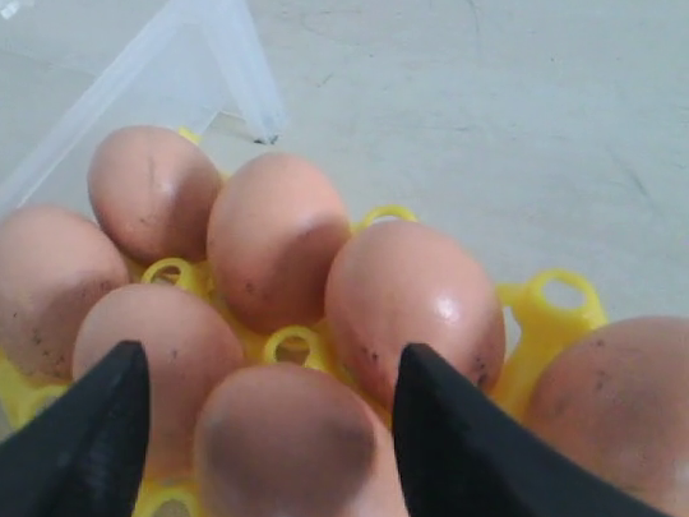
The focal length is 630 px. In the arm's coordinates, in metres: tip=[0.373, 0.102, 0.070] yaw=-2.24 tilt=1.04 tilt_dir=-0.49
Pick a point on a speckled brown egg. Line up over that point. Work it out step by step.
Speckled brown egg: pixel (155, 184)
Going straight down, the gripper lands at: (282, 396)
Offset right in the image ≈ -0.044 m
Offset up in the image ≈ 0.077 m
Image right, in the arm's axes = (cos(yaw), sin(yaw)) = (cos(-2.24), sin(-2.24)) = (-0.620, -0.784)
Image up, in the arm's axes = (-sin(yaw), cos(yaw)) = (0.784, -0.620)
Move = offset right × image right + offset up × image up = -0.044 × (-0.620, -0.784) + 0.077 × (0.784, -0.620) = (0.088, -0.013) m
Target = tip + move = (0.373, 0.102) + (0.088, -0.013) = (0.461, 0.089) m
Length of the move = √(0.088² + (-0.013)²) = 0.089 m
Already lined up (within 0.02 m)? 0.089 ≥ 0.02, so no
